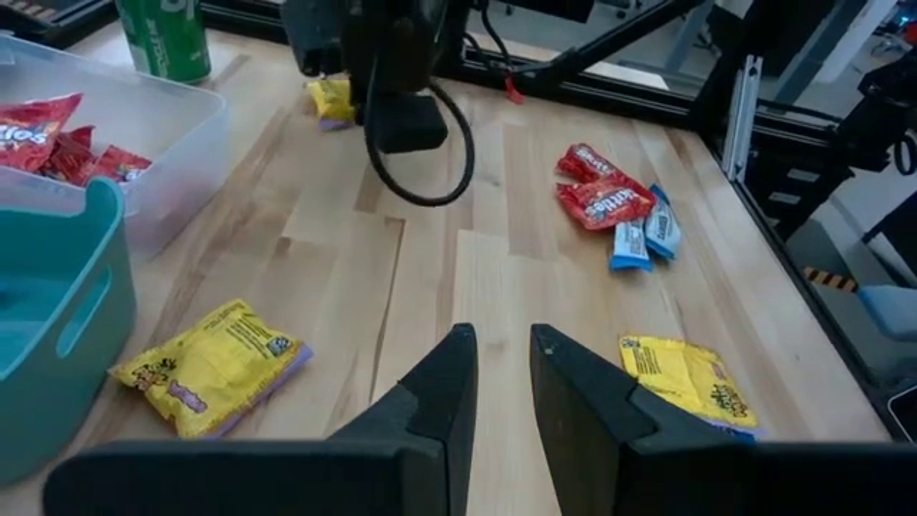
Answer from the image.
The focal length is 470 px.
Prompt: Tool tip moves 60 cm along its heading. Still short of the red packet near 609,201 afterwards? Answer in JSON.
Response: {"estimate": false}

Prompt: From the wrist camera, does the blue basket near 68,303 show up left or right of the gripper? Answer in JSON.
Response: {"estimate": "left"}

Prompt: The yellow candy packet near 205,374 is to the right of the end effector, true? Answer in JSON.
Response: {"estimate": false}

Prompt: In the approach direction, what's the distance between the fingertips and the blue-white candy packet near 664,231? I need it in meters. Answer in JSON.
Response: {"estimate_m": 0.305}

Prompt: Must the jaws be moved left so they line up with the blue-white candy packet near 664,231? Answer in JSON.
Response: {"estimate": false}

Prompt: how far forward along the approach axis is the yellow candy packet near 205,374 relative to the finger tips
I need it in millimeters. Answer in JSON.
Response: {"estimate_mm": 106}

